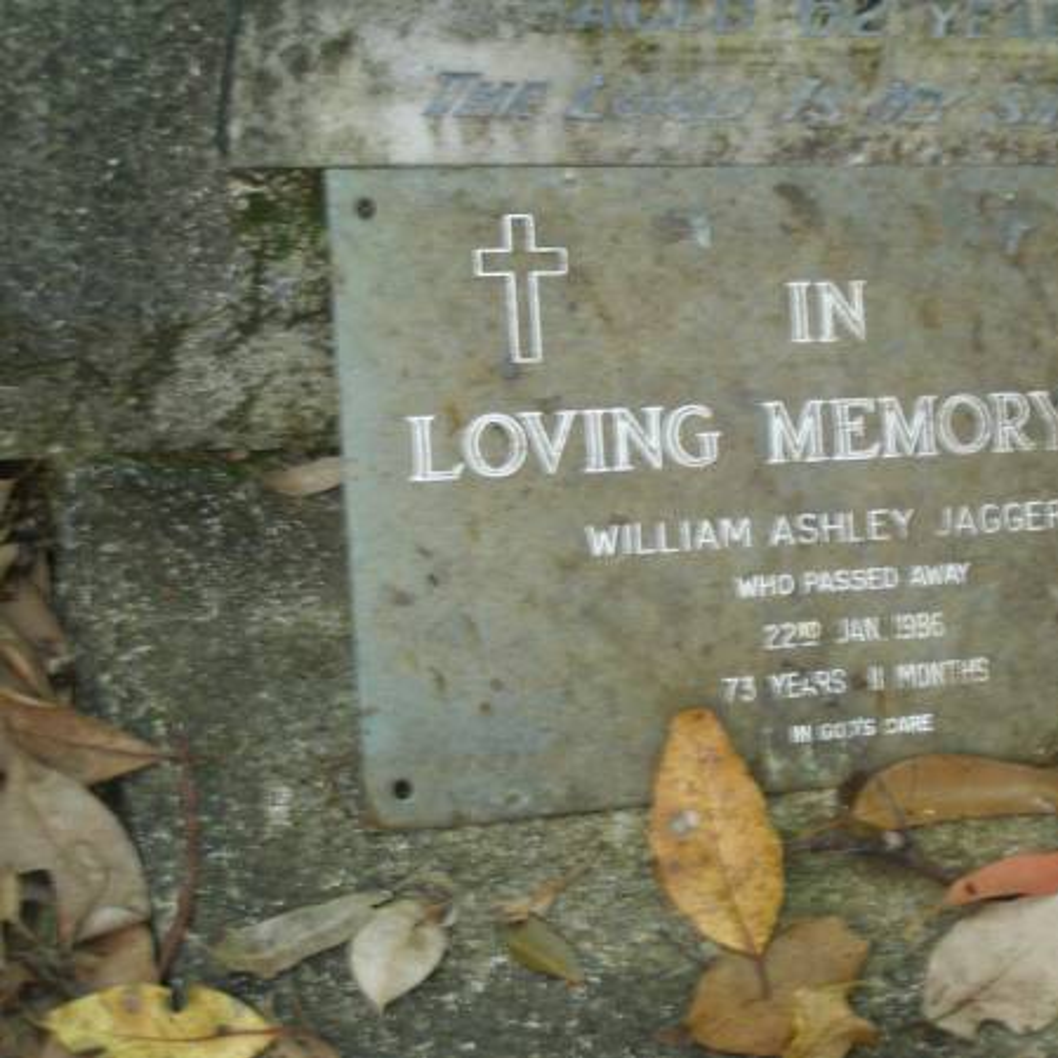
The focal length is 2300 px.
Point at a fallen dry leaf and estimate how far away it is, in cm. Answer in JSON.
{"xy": [715, 837], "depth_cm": 60.1}
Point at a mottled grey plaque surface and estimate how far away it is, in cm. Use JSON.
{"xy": [795, 472], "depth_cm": 61.5}
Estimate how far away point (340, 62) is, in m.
0.582
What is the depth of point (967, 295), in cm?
62.7
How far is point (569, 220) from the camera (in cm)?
60.4
